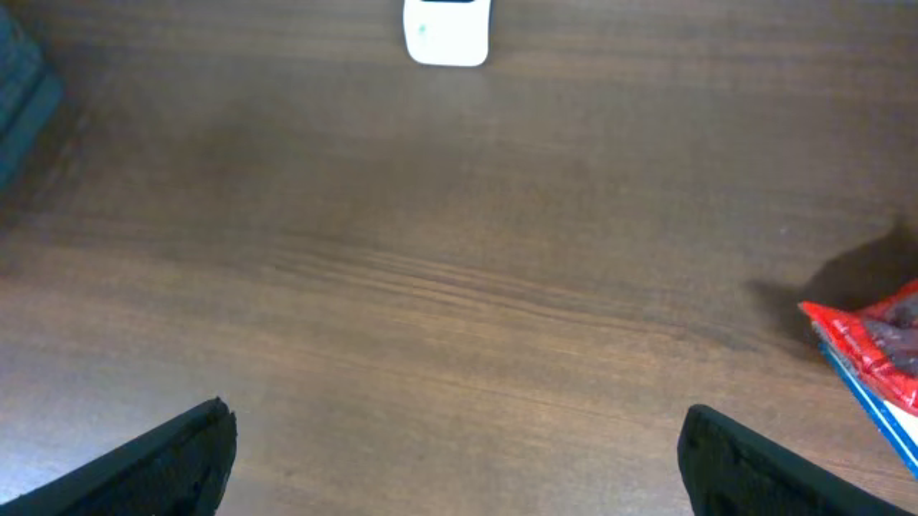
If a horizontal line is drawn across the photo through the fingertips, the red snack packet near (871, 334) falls above it.
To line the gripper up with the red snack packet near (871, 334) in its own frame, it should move 28.1 centimeters to the right and 10.7 centimeters down.
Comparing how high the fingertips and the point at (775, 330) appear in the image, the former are lower.
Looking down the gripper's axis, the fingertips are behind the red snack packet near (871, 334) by 19.3 centimeters.
